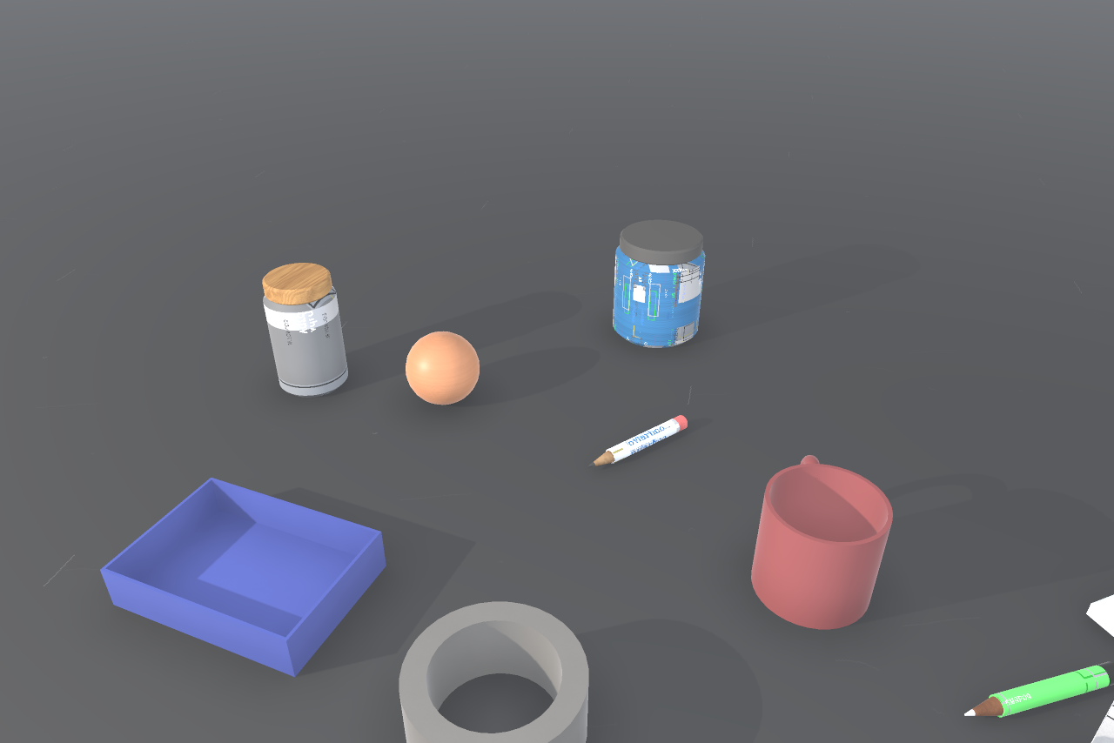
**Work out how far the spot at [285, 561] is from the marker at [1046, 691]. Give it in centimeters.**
50.1

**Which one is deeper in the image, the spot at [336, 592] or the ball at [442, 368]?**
ball at [442, 368]

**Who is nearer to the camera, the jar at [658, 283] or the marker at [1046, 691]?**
marker

